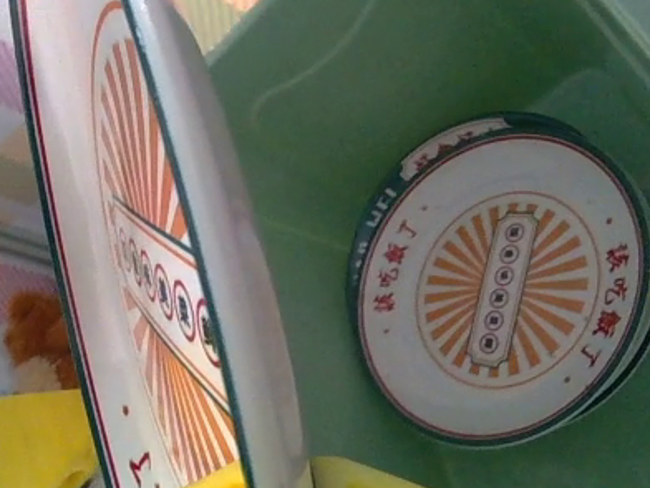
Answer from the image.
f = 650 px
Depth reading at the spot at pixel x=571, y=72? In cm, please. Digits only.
41.8
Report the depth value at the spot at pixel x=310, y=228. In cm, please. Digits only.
45.5
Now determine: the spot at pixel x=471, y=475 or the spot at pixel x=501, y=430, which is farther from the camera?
spot at pixel x=471, y=475
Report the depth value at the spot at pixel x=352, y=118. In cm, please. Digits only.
41.7
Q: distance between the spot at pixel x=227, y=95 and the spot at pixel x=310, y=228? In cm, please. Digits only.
11.4
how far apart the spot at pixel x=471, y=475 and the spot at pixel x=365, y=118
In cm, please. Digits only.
22.9
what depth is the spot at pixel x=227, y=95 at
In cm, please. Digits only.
38.7
